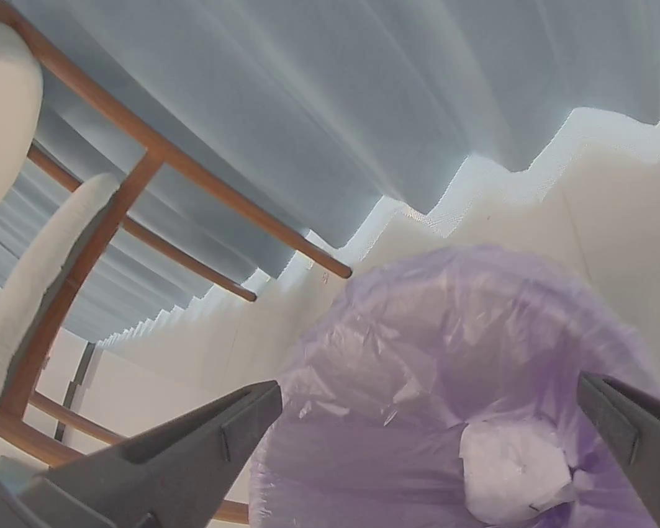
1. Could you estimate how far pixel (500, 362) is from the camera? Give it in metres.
0.163 m
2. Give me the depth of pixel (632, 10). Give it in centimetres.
16.9 cm
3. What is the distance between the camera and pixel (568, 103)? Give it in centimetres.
35.5 cm
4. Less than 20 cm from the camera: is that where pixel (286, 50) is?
No
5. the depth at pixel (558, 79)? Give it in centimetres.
33.2 cm
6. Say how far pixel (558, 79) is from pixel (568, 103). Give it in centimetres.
4.8 cm
